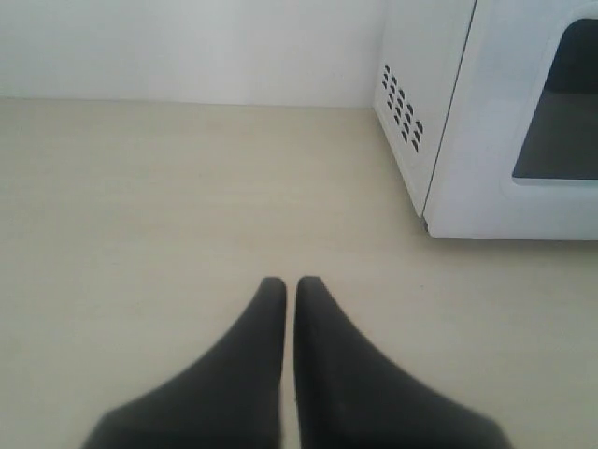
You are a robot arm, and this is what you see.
Could you check which is nearer to the camera, the spot at x=354, y=134 or the spot at x=215, y=190? Use a full sentence.
Answer:
Between the spot at x=215, y=190 and the spot at x=354, y=134, the nearer to the camera turns out to be the spot at x=215, y=190.
The spot at x=228, y=59 or the spot at x=483, y=354: which one is nearer the camera? Use a full sentence.
Answer:
Of the spot at x=228, y=59 and the spot at x=483, y=354, the shallower in depth is the spot at x=483, y=354.
Can you estimate how far the spot at x=215, y=190 is from the spot at x=228, y=59 (cm)? Use a full sentence.
Answer:
Taking depth into account, the spot at x=228, y=59 and the spot at x=215, y=190 are 22.4 cm apart.
Tell me the depth offset from the spot at x=322, y=379 to the spot at x=427, y=140. [cm] Use a full sentence.
Answer:
The difference in camera distance, the spot at x=427, y=140 minus the spot at x=322, y=379, is 34.4 cm.
Give me the range from the camera to the spot at x=542, y=369. [cm] Use a full sentence.
Answer:
The distance from the camera to the spot at x=542, y=369 comes out to 30.9 cm.
Estimate, in the real 3D scene, the distance from the spot at x=322, y=379 to the spot at x=427, y=140. [cm] Use a full sentence.
Answer:
The Euclidean distance from the spot at x=322, y=379 to the spot at x=427, y=140 measures 37.1 cm.
